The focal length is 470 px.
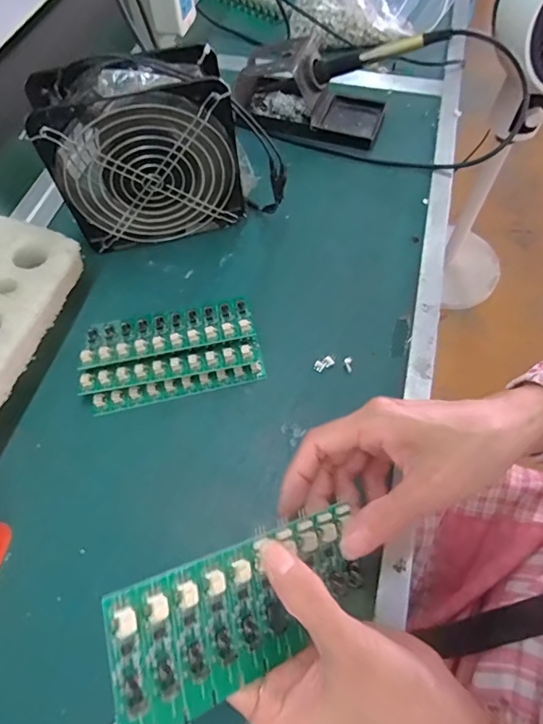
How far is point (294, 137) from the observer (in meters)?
0.507

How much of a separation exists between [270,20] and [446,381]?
0.955 metres

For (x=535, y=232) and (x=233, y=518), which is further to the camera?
(x=535, y=232)

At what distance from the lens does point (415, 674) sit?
0.219 metres

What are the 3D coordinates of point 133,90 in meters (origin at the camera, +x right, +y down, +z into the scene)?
(-0.097, -0.192, 0.318)

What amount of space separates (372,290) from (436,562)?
267 millimetres

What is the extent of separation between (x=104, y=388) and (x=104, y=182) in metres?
0.167

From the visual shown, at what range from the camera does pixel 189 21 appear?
0.554 m

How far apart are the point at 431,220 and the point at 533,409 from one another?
24.5cm

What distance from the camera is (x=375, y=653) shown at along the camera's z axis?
214mm

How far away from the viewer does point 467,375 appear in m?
1.257

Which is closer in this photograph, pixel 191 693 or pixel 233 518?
pixel 191 693

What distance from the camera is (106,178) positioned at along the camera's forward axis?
0.372 meters

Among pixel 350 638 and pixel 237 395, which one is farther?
pixel 237 395

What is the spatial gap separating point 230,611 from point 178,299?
0.869 ft

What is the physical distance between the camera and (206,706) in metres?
0.218

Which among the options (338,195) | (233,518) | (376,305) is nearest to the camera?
(233,518)

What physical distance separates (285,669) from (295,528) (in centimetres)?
6.3

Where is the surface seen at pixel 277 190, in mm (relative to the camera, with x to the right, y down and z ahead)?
(5, -152, 405)

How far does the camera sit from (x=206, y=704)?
0.219 metres

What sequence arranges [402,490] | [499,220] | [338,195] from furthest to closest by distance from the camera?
1. [499,220]
2. [338,195]
3. [402,490]

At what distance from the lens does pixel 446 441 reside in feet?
0.826

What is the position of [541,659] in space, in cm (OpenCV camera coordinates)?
(19.5, 21.2, 35.3)
